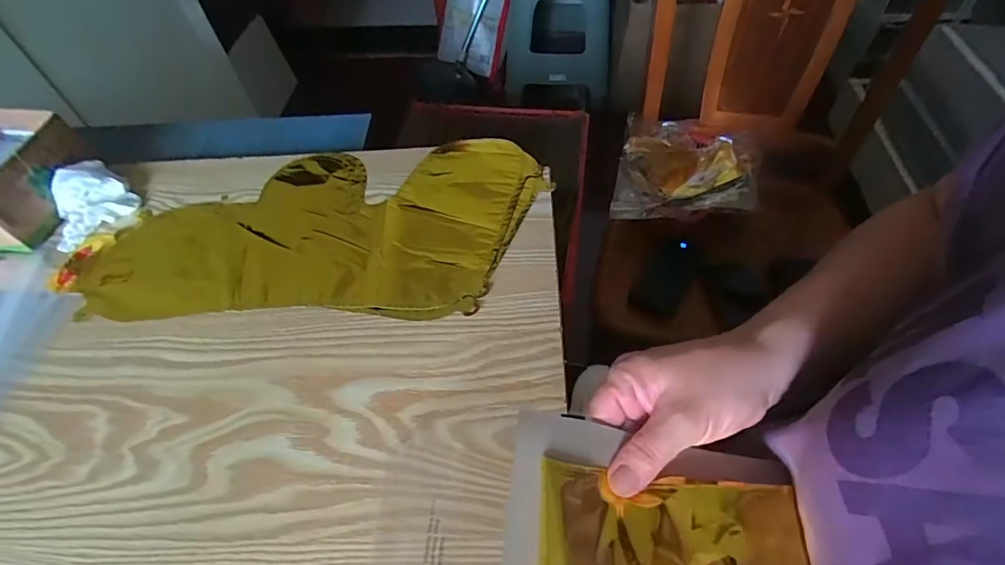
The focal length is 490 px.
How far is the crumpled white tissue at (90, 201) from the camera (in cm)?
48.9
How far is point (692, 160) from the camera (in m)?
0.818
